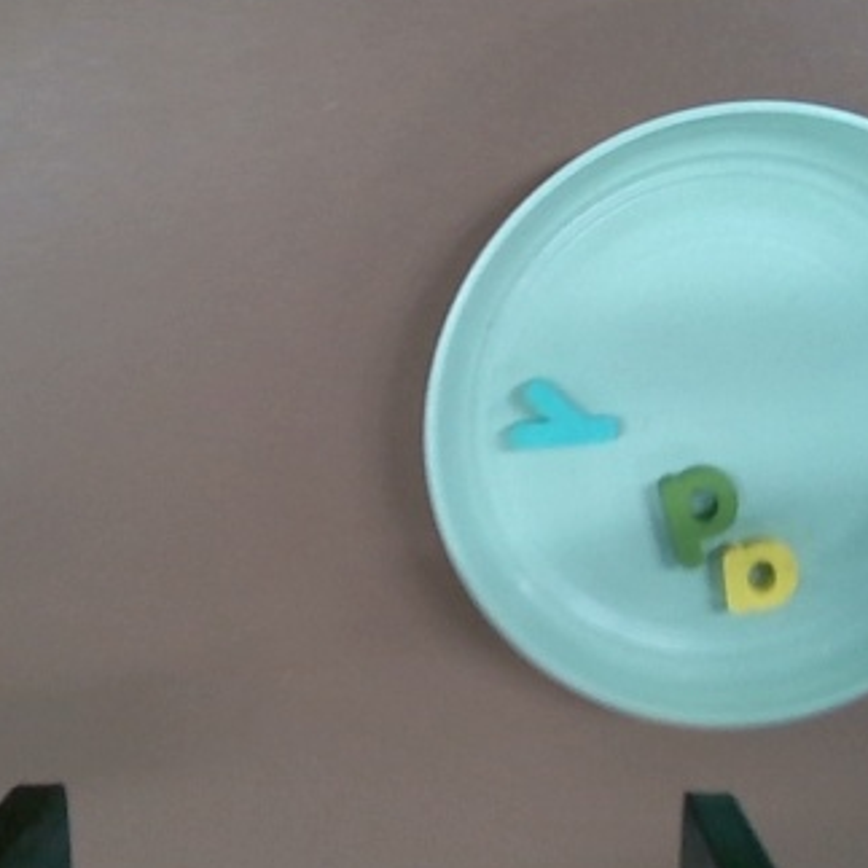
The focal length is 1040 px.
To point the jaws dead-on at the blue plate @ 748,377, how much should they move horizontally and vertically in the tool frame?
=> It's 0.110 meters to the right and 0.058 meters up.
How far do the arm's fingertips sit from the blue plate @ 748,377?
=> My estimate: 0.223 meters.
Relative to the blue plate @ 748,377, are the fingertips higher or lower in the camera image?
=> In the camera image, the fingertips appear lower than the blue plate @ 748,377.
